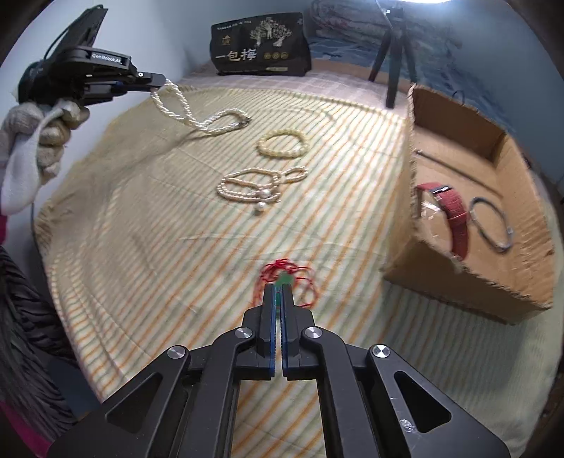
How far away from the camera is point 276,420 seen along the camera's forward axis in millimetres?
106

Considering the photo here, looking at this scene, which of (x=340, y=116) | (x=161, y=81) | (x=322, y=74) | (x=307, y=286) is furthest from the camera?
(x=322, y=74)

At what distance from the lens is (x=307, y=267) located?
0.160 metres

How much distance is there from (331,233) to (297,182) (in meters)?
0.063

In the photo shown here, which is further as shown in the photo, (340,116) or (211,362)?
(340,116)

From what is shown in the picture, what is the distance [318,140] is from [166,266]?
0.210 meters

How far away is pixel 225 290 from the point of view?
0.520 feet

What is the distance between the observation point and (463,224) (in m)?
0.097

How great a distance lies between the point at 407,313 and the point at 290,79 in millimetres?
438

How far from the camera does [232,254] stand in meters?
0.173

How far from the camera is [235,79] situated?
384 millimetres

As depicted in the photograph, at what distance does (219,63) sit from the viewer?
39.6 centimetres

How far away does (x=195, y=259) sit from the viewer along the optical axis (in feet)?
0.573

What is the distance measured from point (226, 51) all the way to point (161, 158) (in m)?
0.342

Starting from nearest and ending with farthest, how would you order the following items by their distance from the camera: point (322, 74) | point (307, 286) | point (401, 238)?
point (401, 238) < point (307, 286) < point (322, 74)

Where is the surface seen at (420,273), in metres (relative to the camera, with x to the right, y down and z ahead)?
(0.091, 0.025, 0.115)

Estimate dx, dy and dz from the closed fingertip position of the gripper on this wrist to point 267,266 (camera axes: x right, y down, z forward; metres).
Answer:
(-0.009, -0.012, 0.035)

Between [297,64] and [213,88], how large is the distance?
18.0 cm

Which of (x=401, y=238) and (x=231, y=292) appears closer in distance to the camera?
(x=401, y=238)

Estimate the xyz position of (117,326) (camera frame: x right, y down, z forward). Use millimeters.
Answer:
(-149, 86, 148)

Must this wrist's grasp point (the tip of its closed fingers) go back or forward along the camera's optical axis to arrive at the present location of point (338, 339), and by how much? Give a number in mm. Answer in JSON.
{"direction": "back", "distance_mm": 55}

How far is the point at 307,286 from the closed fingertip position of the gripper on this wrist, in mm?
31

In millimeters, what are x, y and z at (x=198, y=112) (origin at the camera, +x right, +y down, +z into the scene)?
(-136, -208, 312)

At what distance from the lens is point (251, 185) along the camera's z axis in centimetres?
20.6

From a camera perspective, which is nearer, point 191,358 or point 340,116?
point 191,358

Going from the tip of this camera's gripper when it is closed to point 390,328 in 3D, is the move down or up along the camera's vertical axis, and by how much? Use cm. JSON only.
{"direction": "down", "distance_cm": 3.0}
